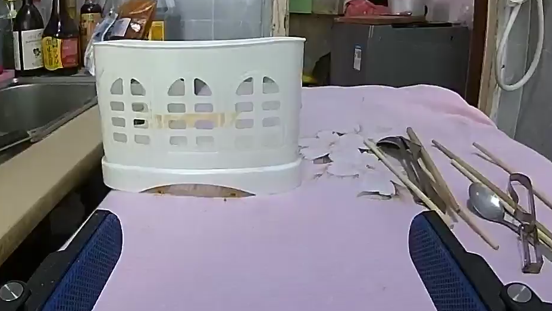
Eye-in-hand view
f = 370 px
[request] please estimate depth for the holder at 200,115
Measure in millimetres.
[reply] 288 millimetres
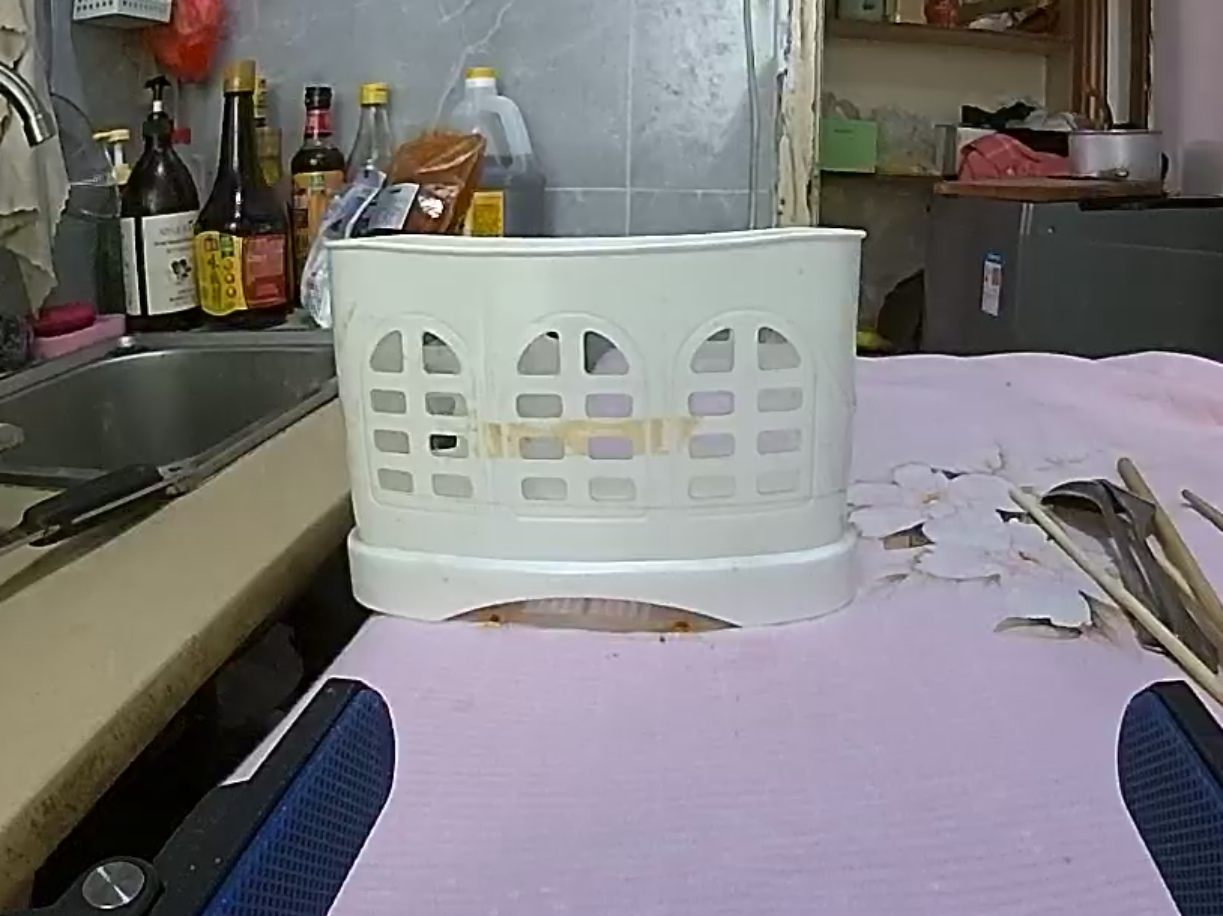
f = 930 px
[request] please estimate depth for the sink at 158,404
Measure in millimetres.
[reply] 735 millimetres
